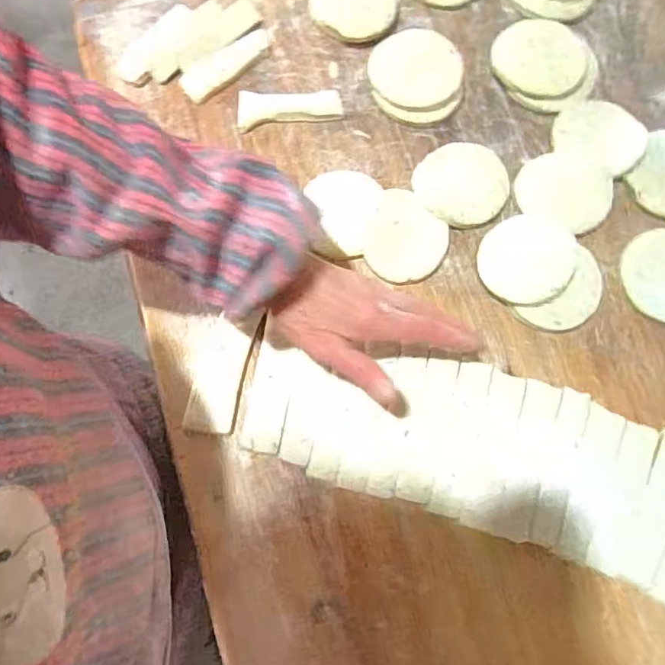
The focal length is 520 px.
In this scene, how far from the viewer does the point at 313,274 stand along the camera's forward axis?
13.72 inches

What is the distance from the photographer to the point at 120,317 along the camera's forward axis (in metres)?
0.607

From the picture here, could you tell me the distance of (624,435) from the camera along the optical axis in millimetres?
407

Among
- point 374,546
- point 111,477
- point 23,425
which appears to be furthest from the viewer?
point 374,546

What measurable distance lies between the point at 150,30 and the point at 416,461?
45.2 cm

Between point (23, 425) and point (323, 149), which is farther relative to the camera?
point (323, 149)

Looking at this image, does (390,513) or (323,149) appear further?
(323,149)

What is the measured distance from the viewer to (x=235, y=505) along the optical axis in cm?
39.5

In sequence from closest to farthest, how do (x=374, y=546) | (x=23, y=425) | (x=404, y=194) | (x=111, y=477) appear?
(x=23, y=425) < (x=111, y=477) < (x=374, y=546) < (x=404, y=194)

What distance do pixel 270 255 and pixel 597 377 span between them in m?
0.286

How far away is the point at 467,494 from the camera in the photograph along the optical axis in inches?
15.45

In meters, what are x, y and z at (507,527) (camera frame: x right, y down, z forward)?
(0.129, 0.144, 0.391)

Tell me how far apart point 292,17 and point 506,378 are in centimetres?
38.9

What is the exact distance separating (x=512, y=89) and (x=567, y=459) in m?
0.318

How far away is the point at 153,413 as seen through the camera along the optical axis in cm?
51.1

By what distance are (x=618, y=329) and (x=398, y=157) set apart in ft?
0.766

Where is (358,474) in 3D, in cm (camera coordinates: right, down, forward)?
(2.0, 10.7, 39.5)

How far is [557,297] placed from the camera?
1.374ft

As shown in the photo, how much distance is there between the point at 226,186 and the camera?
0.304 m

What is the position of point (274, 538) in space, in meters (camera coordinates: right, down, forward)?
(-0.043, 0.154, 0.392)

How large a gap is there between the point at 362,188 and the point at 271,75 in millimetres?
151

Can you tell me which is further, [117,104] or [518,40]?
[518,40]

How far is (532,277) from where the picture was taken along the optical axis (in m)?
0.420
